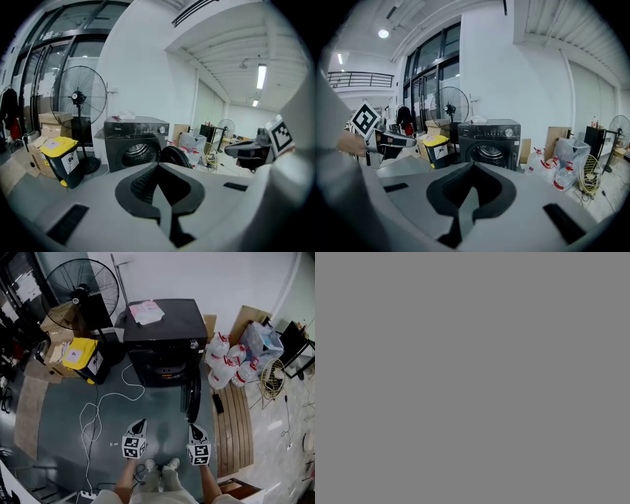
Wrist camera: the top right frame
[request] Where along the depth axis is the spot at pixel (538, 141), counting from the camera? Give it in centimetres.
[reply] 113.4
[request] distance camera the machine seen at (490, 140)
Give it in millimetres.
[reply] 651
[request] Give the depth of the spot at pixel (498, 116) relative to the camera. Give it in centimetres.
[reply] 131.9
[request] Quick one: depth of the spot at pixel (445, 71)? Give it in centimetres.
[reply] 196.9
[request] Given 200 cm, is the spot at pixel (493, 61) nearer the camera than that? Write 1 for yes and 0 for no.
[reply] 1
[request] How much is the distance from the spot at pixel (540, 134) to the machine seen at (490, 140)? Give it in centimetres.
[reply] 119.3
